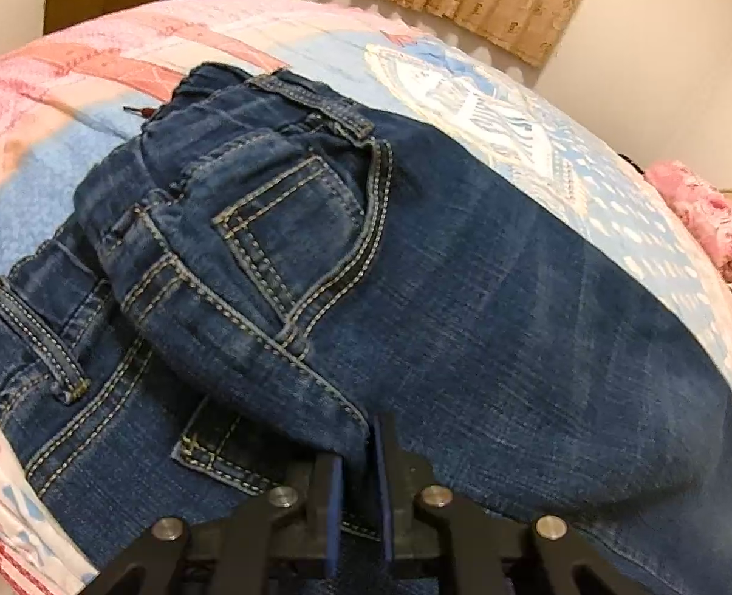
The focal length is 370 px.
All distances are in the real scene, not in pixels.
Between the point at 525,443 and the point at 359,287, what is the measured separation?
84mm

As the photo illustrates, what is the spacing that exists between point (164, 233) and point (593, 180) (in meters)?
0.601

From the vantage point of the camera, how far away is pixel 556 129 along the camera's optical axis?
68.2 centimetres

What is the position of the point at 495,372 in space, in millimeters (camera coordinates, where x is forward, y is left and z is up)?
(132, -49, -27)

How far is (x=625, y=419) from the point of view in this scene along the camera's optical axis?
0.136m

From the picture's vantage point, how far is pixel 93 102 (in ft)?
0.546

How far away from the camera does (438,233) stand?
15.1cm

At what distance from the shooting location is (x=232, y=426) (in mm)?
101

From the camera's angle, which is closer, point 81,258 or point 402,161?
point 81,258

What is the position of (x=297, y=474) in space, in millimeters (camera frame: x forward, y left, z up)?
(84, 17, -44)

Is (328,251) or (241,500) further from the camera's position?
(328,251)

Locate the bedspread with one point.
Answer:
[62, 98]

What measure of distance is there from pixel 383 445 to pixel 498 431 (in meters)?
0.052

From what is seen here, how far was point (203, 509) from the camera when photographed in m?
0.086

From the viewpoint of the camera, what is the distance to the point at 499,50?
173.1 centimetres

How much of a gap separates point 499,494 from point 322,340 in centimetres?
8.1

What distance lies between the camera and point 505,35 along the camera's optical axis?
161.2cm

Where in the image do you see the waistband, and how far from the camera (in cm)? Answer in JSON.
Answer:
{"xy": [257, 92], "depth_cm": 14.8}

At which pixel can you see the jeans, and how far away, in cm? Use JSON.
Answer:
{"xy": [427, 305], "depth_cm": 13.6}

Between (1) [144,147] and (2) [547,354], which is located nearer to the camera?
(1) [144,147]
